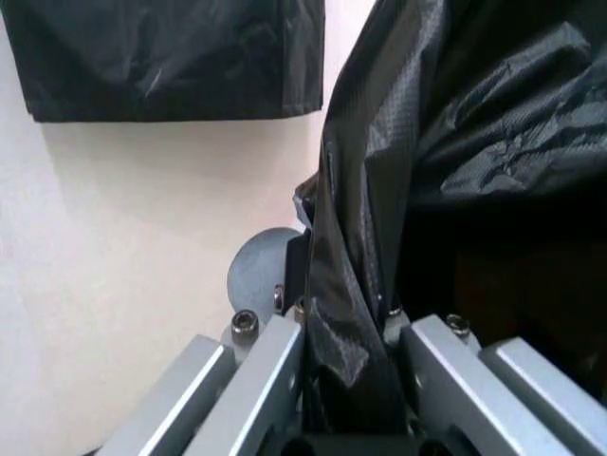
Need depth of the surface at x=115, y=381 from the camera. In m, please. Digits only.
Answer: 0.408
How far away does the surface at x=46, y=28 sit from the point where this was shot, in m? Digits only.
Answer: 0.240
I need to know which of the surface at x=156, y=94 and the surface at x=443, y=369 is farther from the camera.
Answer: surface at x=156, y=94
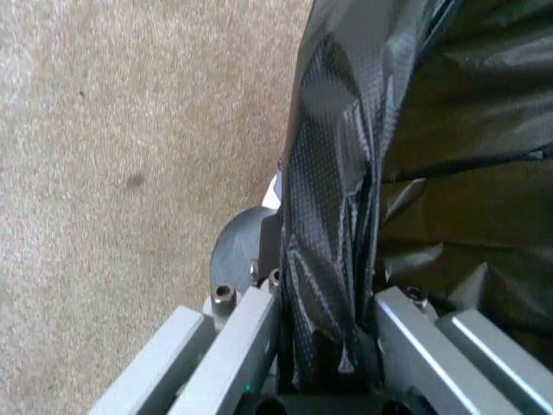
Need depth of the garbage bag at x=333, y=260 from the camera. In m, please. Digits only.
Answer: 0.078
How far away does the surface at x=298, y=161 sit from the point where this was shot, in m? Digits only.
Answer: 0.082
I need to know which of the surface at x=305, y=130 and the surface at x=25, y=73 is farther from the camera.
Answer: surface at x=25, y=73
